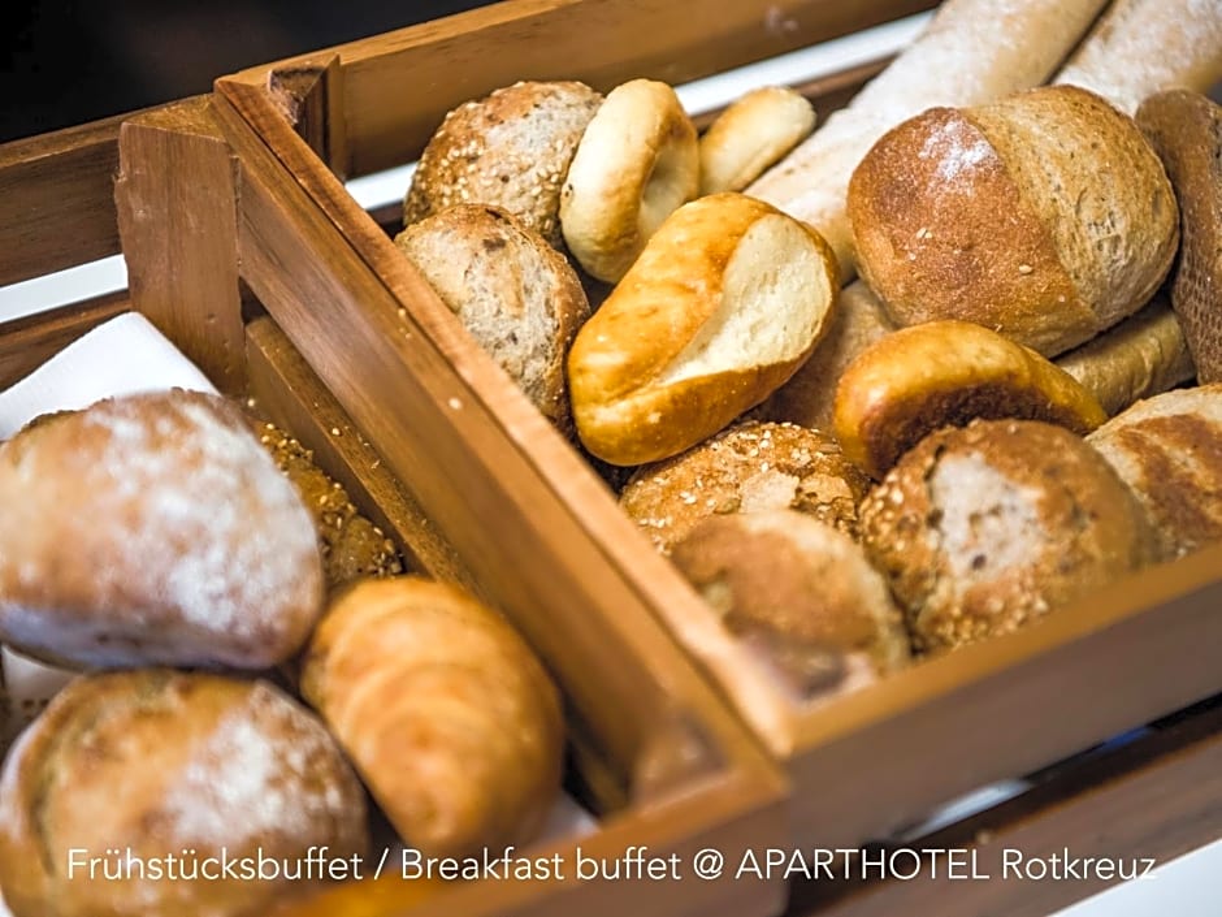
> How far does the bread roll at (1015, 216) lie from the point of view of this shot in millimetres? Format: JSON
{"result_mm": 697}
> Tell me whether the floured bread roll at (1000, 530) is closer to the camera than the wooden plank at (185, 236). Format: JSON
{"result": true}
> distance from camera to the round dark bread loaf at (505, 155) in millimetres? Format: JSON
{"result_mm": 741}
